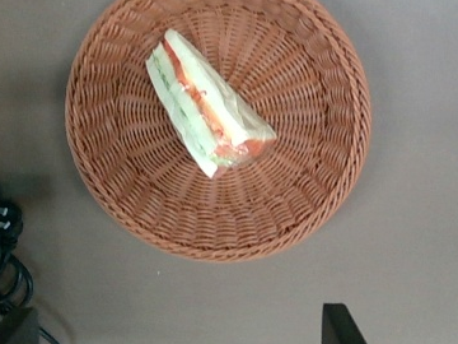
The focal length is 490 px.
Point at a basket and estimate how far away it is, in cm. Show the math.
Location: (121, 175)
Endpoints: (65, 113), (369, 113)
Size in the image = 369 - 65 = 304 px
Actual size ≈ 29.0 cm
Distance from the camera = focal length × actual size / size in the image = 490 × 29.0 / 304 = 46.7 cm
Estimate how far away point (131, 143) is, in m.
0.510
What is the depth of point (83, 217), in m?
0.554
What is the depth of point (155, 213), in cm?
50.4
